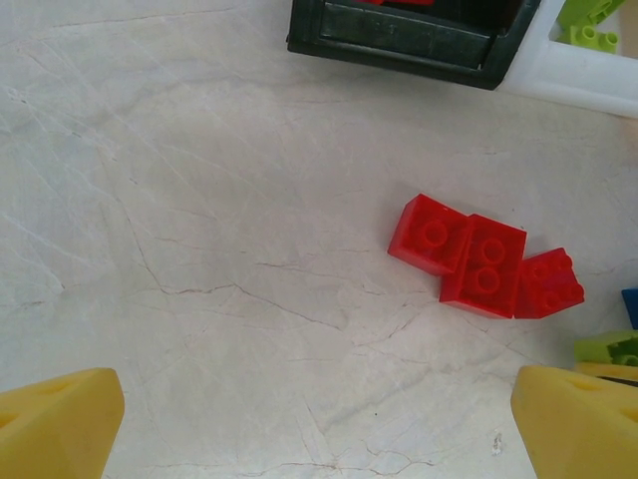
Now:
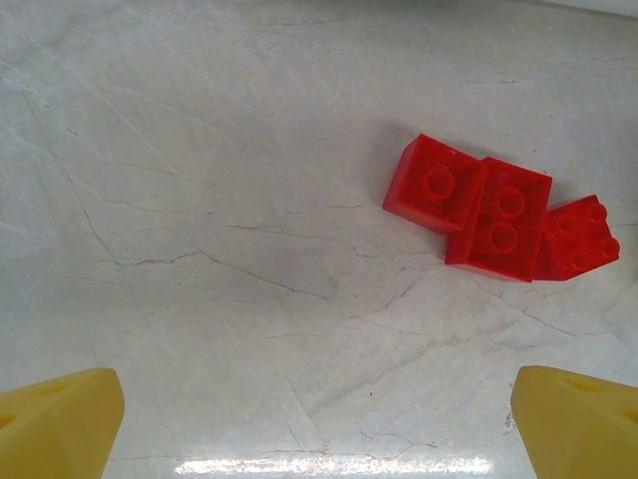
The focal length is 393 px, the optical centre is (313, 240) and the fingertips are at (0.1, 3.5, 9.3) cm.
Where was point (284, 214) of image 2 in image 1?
[304, 255]
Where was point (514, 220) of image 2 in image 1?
[497, 265]
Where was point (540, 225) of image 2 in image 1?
[518, 270]
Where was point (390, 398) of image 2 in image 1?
[392, 419]
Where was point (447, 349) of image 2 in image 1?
[441, 377]
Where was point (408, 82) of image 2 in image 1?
[408, 151]
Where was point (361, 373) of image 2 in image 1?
[367, 395]
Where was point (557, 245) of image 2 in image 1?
[533, 288]
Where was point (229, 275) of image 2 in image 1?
[257, 305]
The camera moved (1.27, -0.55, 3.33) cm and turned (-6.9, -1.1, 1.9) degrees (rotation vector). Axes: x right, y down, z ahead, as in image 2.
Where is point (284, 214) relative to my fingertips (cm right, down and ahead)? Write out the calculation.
In image 1: (304, 255)
Lens distortion: small
With the camera's turn undone = (304, 255) rotated by (6.9, 1.1, -1.9) degrees = (311, 208)
Parallax in x = 311 - 284 = 27 px
Pixels from centre = 311 - 313 = -2 px
Depth = (focal length * move right - pixels from centre * move ahead) / parallax = (393 * 1.27 - (-2) * 3.33) / 27 = (499.11 - (-6.66)) / 27 = 505.77 / 27 = 18.7 cm
Right of the camera = (x - centre x) * depth / focal length = (284 - 313) * 18.7 / 393 = -1.4 cm
Down from the camera = (y - centre y) * depth / focal length = (214 - 240) * 18.7 / 393 = -1.2 cm
Offset = (right, down, depth) - fingertips = (-1.4, -1.2, 18.7) - (0.1, 3.5, 9.3) = (-1.5, -4.7, 9.4) cm
Between the fingers? no
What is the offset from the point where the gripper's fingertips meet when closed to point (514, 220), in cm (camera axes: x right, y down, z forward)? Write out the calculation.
In image 1: (497, 265)
Lens distortion: small
With the camera's turn undone = (497, 265) rotated by (6.9, 1.1, -1.9) degrees = (506, 211)
Parallax in y = 211 - 220 = -9 px, too small to triangulate
Estimated depth: about 17.0 cm
Right of the camera = (x - centre x) * depth / focal length = (514 - 313) * 17.0 / 393 = 8.7 cm
Down from the camera = (y - centre y) * depth / focal length = (220 - 240) * 17.0 / 393 = -0.9 cm
Offset = (right, down, depth) - fingertips = (8.7, -0.9, 17.0) - (0.1, 3.5, 9.3) = (8.6, -4.4, 7.7) cm
Between the fingers? no
